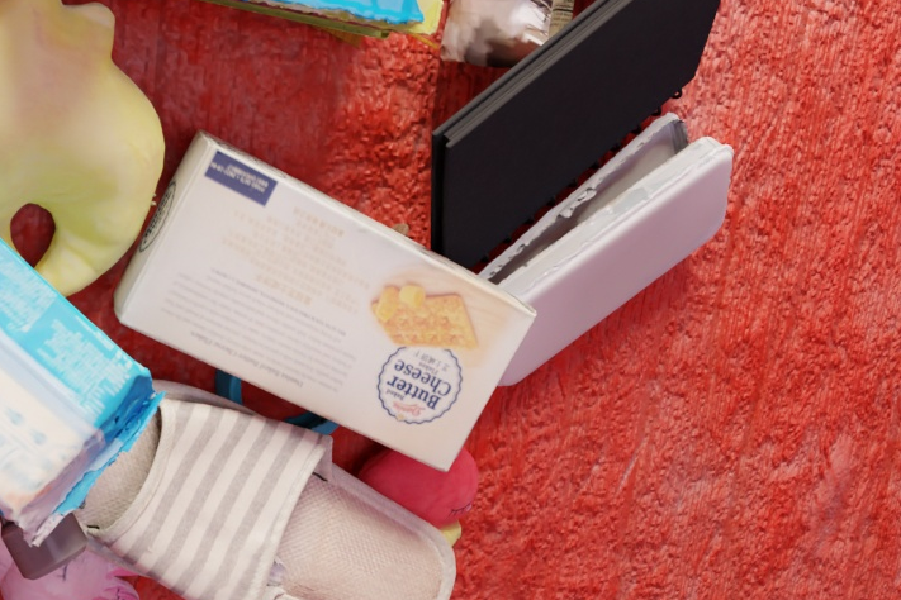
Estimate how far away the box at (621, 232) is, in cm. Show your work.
Endpoints: (502, 376), (730, 181)
Actual size ~ 19.4 cm
Size in pixels = sqrt((730 - 502)**2 + (376 - 181)**2) = 300 px
Focal length ~ 1160 px
Distance = focal length * actual size / size in pixels = 1160 * 19.4 / 300 = 75.0 cm
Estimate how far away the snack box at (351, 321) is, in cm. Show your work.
Endpoints: (149, 220), (493, 393)
Actual size ~ 20.9 cm
Size in pixels = sqrt((493 - 149)**2 + (393 - 220)**2) = 385 px
Distance = focal length * actual size / size in pixels = 1160 * 20.9 / 385 = 63.0 cm
